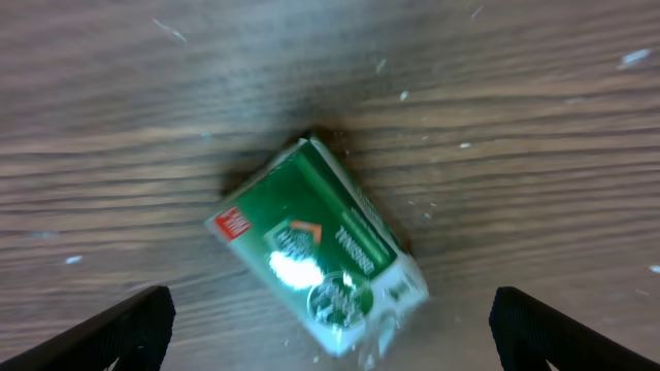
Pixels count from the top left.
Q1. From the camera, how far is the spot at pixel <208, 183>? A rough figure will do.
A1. 0.15 meters.

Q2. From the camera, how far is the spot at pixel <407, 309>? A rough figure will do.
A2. 0.14 meters.

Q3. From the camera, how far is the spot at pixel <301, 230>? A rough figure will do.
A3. 0.13 meters.

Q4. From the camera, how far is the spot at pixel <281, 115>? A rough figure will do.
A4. 0.14 meters.

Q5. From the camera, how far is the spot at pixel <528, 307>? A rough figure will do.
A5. 0.08 meters.

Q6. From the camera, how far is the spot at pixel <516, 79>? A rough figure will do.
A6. 0.14 meters.

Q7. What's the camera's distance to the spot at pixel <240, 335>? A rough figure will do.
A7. 0.18 meters.

